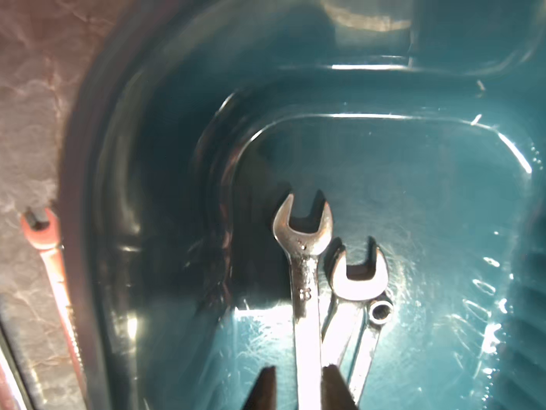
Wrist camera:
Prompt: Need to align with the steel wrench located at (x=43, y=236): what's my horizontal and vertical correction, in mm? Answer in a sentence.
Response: That's 109 millimeters to the left and 36 millimeters up.

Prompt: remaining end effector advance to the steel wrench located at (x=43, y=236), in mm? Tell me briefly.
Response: 35 millimeters from the fingertips.

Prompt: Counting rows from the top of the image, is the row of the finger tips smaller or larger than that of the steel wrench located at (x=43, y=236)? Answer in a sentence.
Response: The row number is larger for the finger tips.

